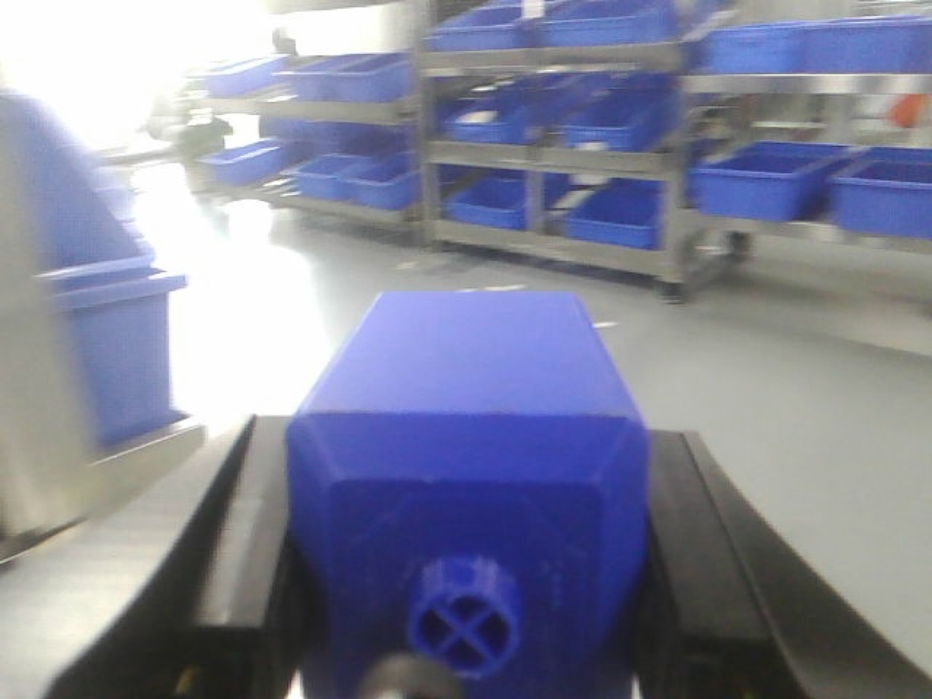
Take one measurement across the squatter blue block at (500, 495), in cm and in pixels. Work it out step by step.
Physical span ≈ 4.3 cm
Edges: (291, 495), (645, 495)
Span in pixels = 645 - 291 = 354 px
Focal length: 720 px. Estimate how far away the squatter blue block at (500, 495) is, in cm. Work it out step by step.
Distance = focal length × physical span / span in pixels = 720 × 4.3 / 354 = 8.7 cm
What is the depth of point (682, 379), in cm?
226.0
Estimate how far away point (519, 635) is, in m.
0.082
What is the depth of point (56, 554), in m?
0.084
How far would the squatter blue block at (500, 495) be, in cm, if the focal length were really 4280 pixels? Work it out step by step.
Distance = focal length × physical span / span in pixels = 4280 × 4.3 / 354 = 52.0 cm
